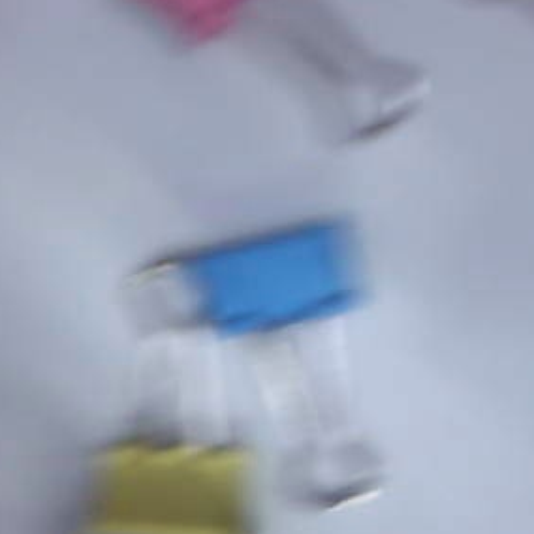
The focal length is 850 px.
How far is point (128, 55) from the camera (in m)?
0.15
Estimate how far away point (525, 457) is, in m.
0.14
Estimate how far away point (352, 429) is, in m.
0.14
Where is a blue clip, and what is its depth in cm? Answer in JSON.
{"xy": [286, 279], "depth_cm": 13.9}
